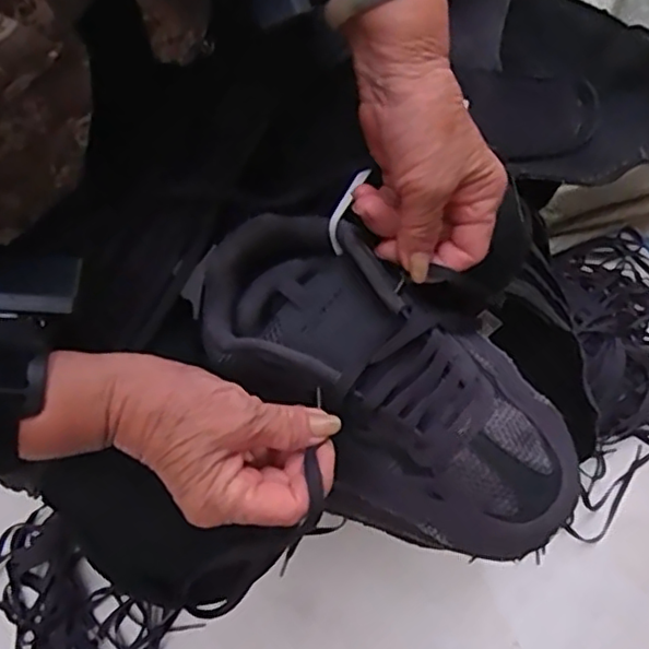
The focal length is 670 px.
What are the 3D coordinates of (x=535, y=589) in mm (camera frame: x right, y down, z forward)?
(240, 300, 756)

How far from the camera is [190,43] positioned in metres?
0.37

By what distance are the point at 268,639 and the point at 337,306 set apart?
1.641ft

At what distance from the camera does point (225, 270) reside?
405mm

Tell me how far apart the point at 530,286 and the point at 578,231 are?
0.20 m

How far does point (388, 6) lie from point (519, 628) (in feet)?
2.24

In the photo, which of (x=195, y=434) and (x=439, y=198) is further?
(x=439, y=198)

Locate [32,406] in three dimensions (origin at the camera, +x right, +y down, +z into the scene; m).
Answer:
(-0.127, 0.036, 0.289)

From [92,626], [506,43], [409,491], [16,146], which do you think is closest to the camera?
[16,146]

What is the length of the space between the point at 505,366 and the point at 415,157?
154 mm

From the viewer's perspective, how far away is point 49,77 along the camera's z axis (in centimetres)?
31.8

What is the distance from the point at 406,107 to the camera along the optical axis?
327 mm

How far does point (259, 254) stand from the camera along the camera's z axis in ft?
1.35

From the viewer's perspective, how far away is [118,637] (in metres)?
0.71

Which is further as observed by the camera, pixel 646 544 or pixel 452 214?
pixel 646 544

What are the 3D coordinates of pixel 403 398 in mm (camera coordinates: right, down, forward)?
(43, 40, 364)

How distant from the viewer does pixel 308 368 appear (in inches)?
13.80

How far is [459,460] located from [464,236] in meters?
0.12

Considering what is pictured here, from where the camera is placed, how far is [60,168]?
36.1 cm

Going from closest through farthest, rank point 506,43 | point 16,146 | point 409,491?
1. point 16,146
2. point 409,491
3. point 506,43

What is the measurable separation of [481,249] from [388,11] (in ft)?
0.43

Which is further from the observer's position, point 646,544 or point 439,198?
point 646,544

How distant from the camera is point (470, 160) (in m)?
0.34
